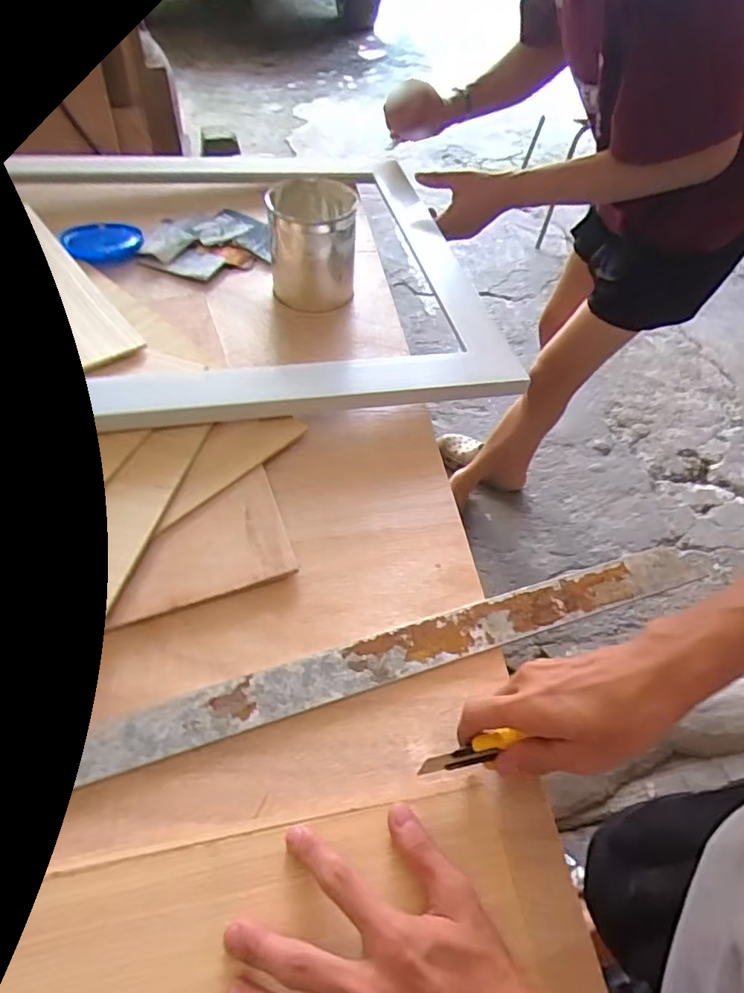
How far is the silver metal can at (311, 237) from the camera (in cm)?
65.5
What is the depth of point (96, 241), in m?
0.702
